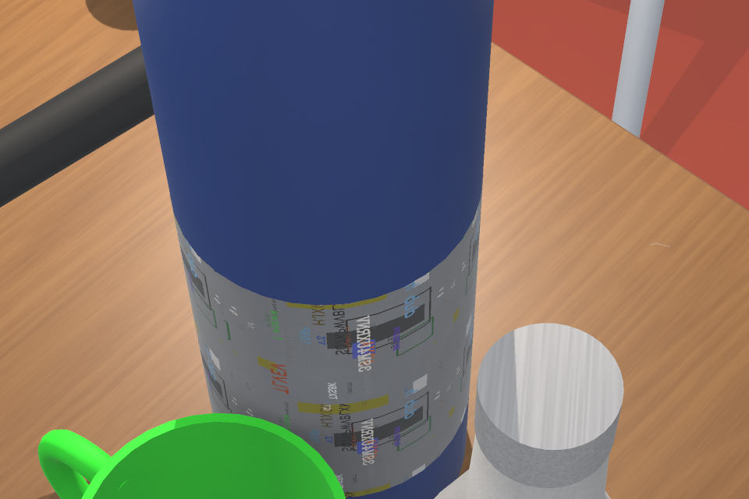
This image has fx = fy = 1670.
Query: Please report the distance between the lens and the point at 329,329.
Result: From the viewpoint of this photo, the point at 329,329 is 17.9 inches away.
Query: is the point at 46,52 further away than 19 inches from cam
(yes/no)
Result: Yes.
Query: Estimate the camera's range to the point at 175,433.
Result: Along the camera's viewing axis, the point at 175,433 is 19.9 inches out.
Query: Give me the range from the camera to the point at 674,451.
Result: The point at 674,451 appears at a camera distance of 23.3 inches.
Query: Estimate the distance between the camera and the point at 268,397.
Result: In this image, the depth of the point at 268,397 is roughly 19.5 inches.
